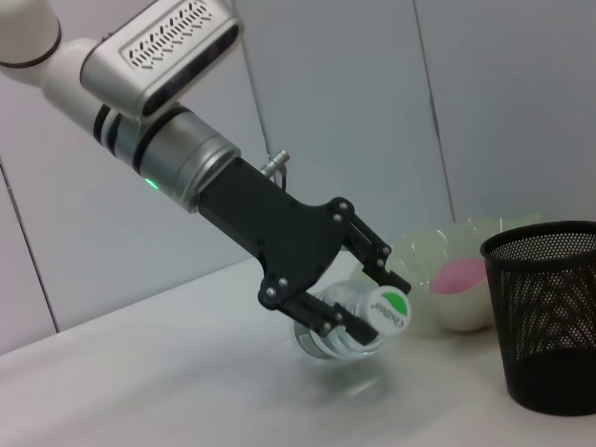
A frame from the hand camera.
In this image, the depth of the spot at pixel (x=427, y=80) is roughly 25.9 inches.
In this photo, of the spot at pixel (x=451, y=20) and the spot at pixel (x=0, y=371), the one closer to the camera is the spot at pixel (x=451, y=20).
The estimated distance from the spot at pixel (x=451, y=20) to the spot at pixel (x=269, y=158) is 17.6 inches.
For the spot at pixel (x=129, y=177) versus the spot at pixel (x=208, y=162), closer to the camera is the spot at pixel (x=208, y=162).
